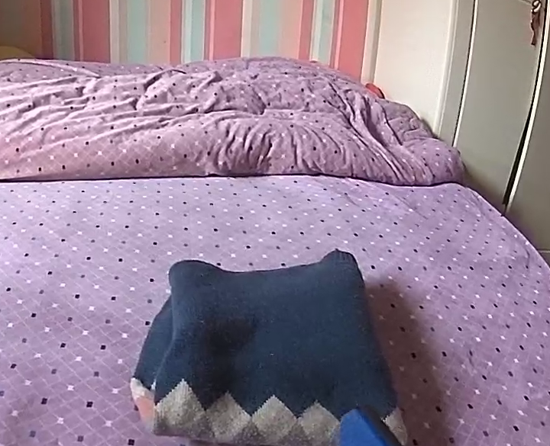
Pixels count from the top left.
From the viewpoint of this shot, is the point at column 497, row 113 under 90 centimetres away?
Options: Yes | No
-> No
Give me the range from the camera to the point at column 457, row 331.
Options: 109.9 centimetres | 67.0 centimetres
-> 67.0 centimetres
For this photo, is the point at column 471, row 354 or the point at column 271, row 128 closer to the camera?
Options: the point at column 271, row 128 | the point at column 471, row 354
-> the point at column 471, row 354
